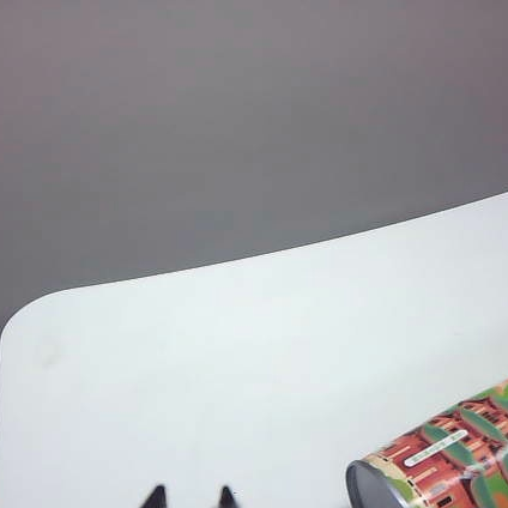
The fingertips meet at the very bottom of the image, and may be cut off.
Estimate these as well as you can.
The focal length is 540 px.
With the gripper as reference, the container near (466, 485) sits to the right.
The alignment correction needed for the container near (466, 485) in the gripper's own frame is 10 centimeters to the right and 10 centimeters down.
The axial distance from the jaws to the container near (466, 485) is 10 centimeters.
